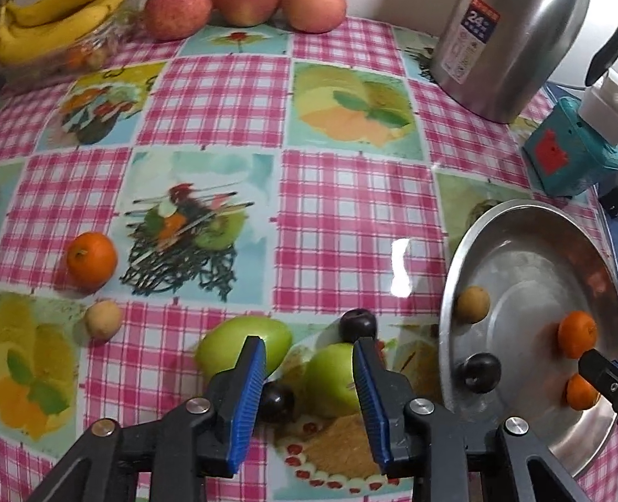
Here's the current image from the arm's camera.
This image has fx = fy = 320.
In the comparison between the point at 519,434 and the point at 518,35, the closer to the camera is the point at 519,434.
The point at 115,293 is more remote from the camera than the point at 241,426 by 4.4 in.
The point at 454,273 is at a depth of 7.2 in.
